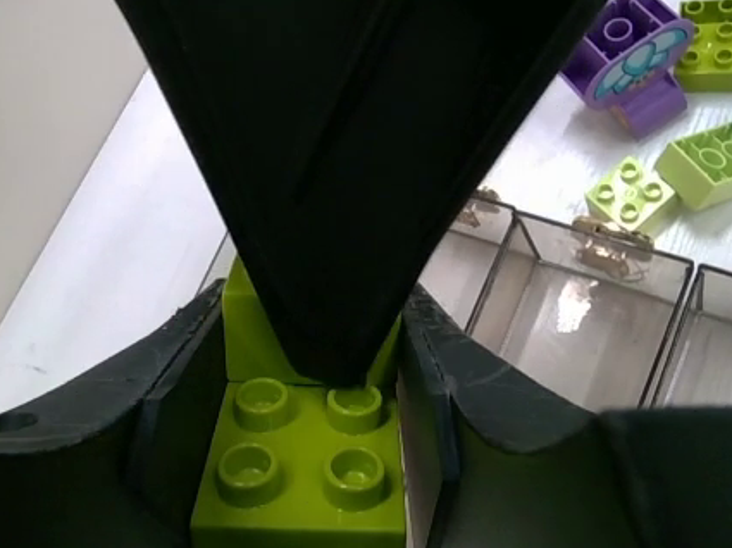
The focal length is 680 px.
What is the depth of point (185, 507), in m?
0.097
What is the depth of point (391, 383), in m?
0.120
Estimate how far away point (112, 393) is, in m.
0.085
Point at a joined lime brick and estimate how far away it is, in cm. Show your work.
Position in the image: (298, 505)
Edge pixels: (199, 493), (404, 500)
Apparent size = sqrt((404 - 199)^2 + (500 - 493)^2) = 205 px
Real size ≈ 3.0 cm
Depth = focal length * real size / apparent size = 680 * 3.0 / 205 = 10.0 cm
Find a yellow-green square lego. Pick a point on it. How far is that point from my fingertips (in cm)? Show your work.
Where the fingertips would meet: at (314, 295), depth ≈ 14.9 cm
Yellow-green square lego: at (632, 199), depth ≈ 34.0 cm
Ahead = object depth - fingertip depth = 34.0 - 14.9 = 19.1 cm
Right of the fingertips ≈ 15.4 cm
Down from the fingertips ≈ -2.8 cm
Distance = sqrt(ahead^2 + right^2 + down^2) = sqrt(19.1^2 + 15.4^2 + (-2.8)^2) = 24.7 cm
